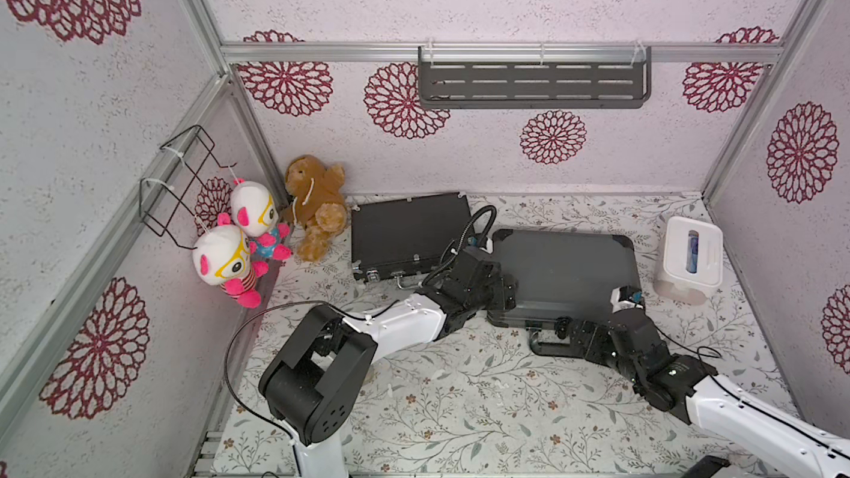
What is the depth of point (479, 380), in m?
0.91
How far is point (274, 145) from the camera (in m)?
1.15
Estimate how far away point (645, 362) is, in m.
0.65
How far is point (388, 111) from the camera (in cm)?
108.2
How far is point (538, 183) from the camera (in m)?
1.27
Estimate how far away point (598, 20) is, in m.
0.91
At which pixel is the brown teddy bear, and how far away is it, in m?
(318, 200), 1.114 m
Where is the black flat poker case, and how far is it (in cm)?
(397, 237), 108.7 cm
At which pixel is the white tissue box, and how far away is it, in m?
(689, 261), 1.022 m
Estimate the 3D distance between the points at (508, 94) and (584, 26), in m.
0.21
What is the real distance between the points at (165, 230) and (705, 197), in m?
1.28
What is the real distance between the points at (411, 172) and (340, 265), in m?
0.32
